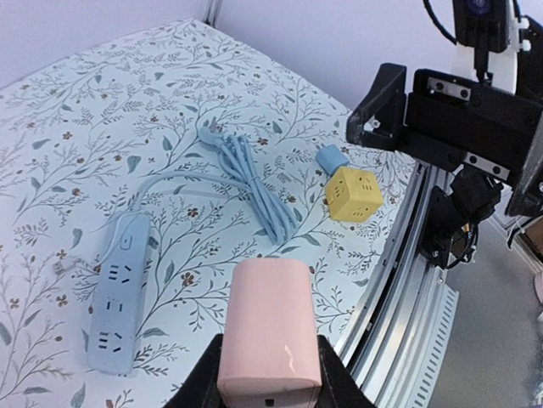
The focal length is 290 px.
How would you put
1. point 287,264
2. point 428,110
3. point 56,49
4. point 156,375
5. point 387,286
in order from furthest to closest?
point 56,49, point 387,286, point 156,375, point 428,110, point 287,264

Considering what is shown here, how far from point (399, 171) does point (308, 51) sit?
372mm

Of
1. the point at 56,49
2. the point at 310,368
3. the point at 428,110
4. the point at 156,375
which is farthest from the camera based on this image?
the point at 56,49

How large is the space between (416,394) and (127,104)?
24.40 inches

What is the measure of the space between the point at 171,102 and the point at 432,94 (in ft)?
1.355

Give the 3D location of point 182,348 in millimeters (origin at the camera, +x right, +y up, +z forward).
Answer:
(-88, -153, 262)

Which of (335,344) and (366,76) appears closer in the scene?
(335,344)

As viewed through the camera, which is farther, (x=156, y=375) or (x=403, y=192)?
(x=403, y=192)

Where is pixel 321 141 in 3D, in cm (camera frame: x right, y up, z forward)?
(9.8, 10.7, 52.1)

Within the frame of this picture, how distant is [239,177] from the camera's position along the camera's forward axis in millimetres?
389

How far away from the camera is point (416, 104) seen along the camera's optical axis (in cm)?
19.0

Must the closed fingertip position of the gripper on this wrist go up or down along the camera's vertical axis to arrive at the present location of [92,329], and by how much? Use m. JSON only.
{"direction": "down", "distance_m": 0.069}

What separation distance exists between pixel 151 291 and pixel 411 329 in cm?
34.4

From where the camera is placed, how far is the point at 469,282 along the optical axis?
435 mm

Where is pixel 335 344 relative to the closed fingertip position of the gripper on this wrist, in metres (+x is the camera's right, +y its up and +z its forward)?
(0.079, -0.120, 0.219)

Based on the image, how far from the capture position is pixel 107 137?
1.250ft

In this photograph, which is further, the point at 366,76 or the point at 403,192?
the point at 366,76

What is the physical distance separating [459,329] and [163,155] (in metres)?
0.539

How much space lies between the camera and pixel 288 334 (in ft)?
0.226

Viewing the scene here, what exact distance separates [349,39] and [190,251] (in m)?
0.573

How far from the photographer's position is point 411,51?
518 mm

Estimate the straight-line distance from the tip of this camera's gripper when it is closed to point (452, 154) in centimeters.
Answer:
17.6

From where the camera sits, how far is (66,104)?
391mm

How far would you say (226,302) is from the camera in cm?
30.6

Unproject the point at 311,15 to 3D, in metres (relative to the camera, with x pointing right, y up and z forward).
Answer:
(0.103, 0.441, 0.596)

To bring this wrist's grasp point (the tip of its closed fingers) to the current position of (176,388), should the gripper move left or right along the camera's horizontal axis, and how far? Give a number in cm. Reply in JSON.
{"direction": "left", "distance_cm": 9.2}

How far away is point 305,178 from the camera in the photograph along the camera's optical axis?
0.452m
